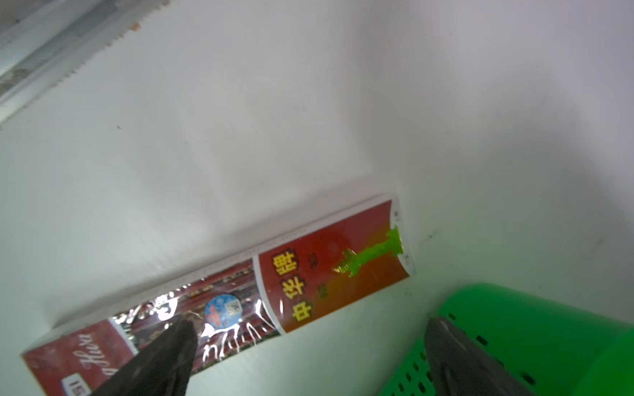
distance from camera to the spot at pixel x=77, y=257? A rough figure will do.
12 centimetres.
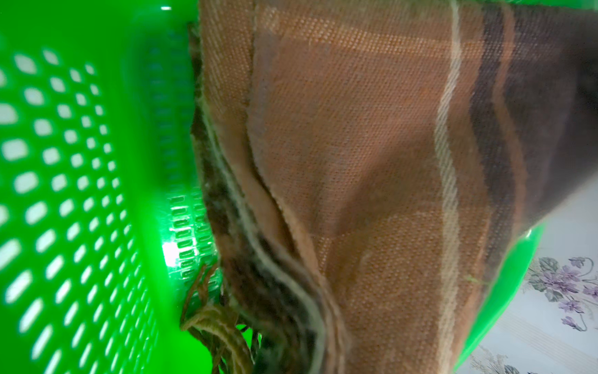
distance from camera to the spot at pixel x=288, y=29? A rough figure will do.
7 centimetres.
